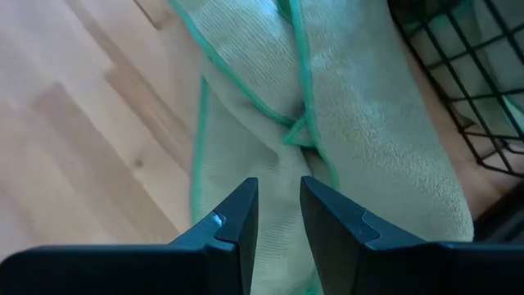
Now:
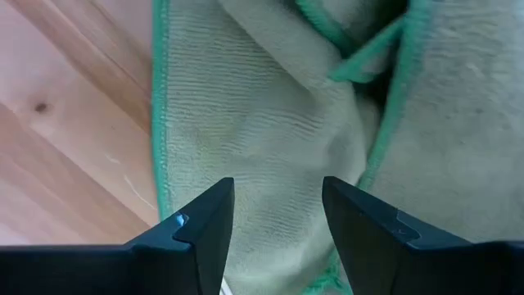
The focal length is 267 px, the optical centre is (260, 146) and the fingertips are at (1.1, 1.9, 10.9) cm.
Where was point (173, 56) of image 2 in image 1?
[207, 136]
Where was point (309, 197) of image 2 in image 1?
[286, 221]
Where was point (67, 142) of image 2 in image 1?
[148, 183]
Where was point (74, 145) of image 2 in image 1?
[151, 186]
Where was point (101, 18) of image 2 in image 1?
[170, 114]
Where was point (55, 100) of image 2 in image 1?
[145, 160]
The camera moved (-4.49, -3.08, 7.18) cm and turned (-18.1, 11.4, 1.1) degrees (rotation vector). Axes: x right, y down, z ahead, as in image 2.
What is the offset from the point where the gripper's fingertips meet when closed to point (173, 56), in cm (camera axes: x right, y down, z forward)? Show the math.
Same point in image 1: (207, 136)
Lens distortion: small
Corrected for the turn = (207, 136) rotated by (18.1, -11.4, -1.1) degrees = (141, 45)
Parallax in x = 141 − 173 = -32 px
Pixels from centre = 141 − 260 = -119 px
Depth = (focal length × move right − pixels from centre × move ahead) ÷ parallax = (267 × (-4.49) − (-119) × 7.18) ÷ (-32) = (-1198.83 − (-854.42)) ÷ (-32) = -344.41 ÷ (-32) = 10.8 cm
Right of the camera = (x − centre x) × depth ÷ focal length = (173 − 260) × 10.8 ÷ 267 = -3.5 cm
Down from the camera = (y − centre y) × depth ÷ focal length = (56 − 146) × 10.8 ÷ 267 = -3.6 cm
From the fingertips = (right, down, depth) − fingertips = (-3.5, -3.6, 10.8) − (1.1, 1.9, 10.9) = (-4.6, -5.5, -0.1) cm
Between the fingers? no
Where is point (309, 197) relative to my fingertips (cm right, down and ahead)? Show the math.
Same point in image 1: (286, 221)
Lens distortion: small
Corrected for the turn = (286, 221) rotated by (18.1, -11.4, -1.1) degrees = (233, 135)
Parallax in x = 233 − 309 = -76 px
Pixels from centre = 233 − 260 = -27 px
Depth = (focal length × move right − pixels from centre × move ahead) ÷ parallax = (267 × (-4.49) − (-27) × 7.18) ÷ (-76) = (-1198.83 − (-193.86)) ÷ (-76) = -1004.97 ÷ (-76) = 13.2 cm
Right of the camera = (x − centre x) × depth ÷ focal length = (309 − 260) × 13.2 ÷ 267 = 2.4 cm
Down from the camera = (y − centre y) × depth ÷ focal length = (197 − 146) × 13.2 ÷ 267 = 2.5 cm
From the fingertips = (right, down, depth) − fingertips = (2.4, 2.5, 13.2) − (1.1, 1.9, 10.9) = (1.3, 0.6, 2.3) cm
Between the fingers? no
